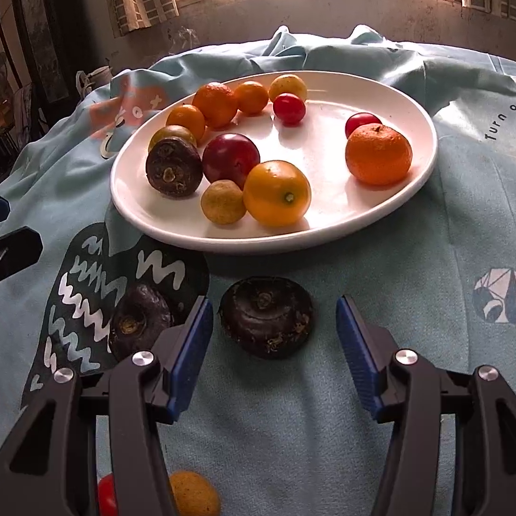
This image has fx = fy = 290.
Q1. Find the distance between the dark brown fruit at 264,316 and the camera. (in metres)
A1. 0.122 metres.

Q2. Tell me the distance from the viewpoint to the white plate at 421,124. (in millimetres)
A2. 191 millimetres.

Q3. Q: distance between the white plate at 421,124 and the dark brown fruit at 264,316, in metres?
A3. 0.179 metres.

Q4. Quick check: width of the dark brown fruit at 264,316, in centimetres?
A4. 4.2 centimetres.

